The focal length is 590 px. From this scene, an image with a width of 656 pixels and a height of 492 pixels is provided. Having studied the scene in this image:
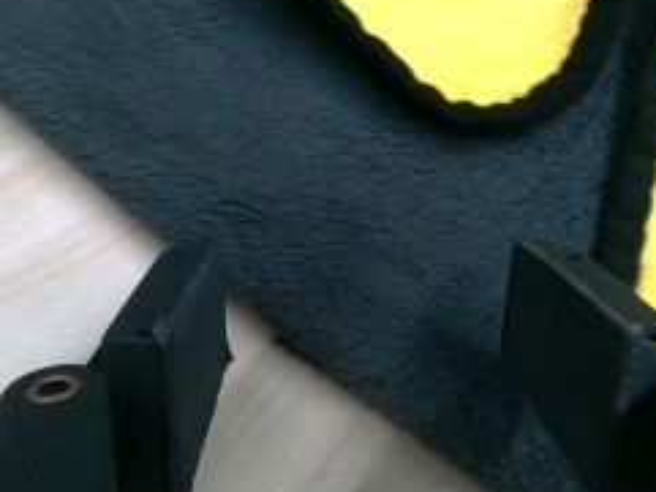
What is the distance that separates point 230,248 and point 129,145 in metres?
0.04

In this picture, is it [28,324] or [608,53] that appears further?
[608,53]

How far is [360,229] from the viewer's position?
0.13 metres

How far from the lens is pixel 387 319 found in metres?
0.12

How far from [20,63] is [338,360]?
0.10 meters

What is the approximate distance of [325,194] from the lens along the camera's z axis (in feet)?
0.45

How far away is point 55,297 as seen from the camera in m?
0.12

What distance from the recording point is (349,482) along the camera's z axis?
109 mm

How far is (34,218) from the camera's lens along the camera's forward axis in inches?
5.15

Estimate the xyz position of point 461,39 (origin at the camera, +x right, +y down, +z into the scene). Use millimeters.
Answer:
(39, -60, 171)

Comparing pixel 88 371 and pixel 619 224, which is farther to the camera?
pixel 619 224

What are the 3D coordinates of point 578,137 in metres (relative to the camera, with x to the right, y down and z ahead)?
(0.067, -0.029, 0.159)

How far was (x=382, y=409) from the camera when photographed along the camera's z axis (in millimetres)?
116

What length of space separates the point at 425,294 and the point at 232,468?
0.172ft

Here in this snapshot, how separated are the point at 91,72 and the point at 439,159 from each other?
0.292 feet

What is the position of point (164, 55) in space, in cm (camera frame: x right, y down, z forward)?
(-4.2, -4.9, 15.0)

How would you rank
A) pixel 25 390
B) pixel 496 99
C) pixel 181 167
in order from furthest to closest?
pixel 496 99, pixel 181 167, pixel 25 390

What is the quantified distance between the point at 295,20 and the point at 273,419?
4.25 inches

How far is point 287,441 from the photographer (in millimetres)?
111

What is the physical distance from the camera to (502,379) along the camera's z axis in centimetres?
10.6

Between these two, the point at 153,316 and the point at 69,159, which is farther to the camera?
the point at 69,159

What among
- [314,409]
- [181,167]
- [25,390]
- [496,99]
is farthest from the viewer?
[496,99]

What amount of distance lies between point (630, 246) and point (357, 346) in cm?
6.5
